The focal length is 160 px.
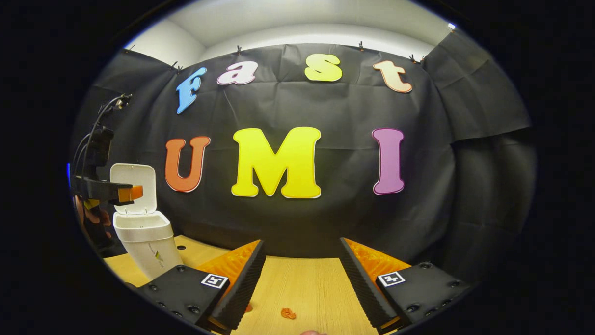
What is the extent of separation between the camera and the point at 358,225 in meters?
0.566

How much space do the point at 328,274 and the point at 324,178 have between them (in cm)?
45.4

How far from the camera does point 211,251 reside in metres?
0.580

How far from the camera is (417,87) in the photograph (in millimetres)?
587

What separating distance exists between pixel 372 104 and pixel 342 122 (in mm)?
196

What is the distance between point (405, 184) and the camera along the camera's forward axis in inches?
21.14

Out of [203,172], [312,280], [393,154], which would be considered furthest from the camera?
[203,172]

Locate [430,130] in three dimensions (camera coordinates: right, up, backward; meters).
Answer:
(0.662, 0.219, -0.547)

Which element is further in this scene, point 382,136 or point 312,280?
point 382,136

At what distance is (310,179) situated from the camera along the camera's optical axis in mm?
564

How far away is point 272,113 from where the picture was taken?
0.613m

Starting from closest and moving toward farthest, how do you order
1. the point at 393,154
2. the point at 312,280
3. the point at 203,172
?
the point at 312,280 → the point at 393,154 → the point at 203,172

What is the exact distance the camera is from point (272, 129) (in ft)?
1.968

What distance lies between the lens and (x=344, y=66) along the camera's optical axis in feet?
2.119

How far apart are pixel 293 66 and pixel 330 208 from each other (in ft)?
2.590

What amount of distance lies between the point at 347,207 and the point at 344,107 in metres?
0.466

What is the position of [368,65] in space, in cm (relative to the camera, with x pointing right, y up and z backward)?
(40.0, 67.2, -64.1)

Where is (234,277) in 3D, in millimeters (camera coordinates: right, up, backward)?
(-42, -80, -71)

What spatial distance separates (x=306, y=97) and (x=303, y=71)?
0.199 meters

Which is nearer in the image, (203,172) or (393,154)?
(393,154)

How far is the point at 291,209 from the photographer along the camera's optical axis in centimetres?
56.9

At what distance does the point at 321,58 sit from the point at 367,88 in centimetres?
32.6
